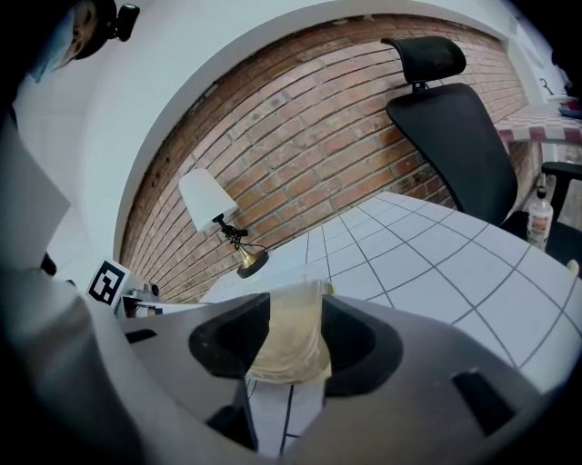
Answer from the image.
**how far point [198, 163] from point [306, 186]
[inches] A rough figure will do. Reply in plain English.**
Just about 18 inches.

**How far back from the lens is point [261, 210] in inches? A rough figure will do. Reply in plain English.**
Point [261, 210] sits about 20 inches away.

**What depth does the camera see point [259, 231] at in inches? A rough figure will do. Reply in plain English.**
Its depth is about 21 inches.

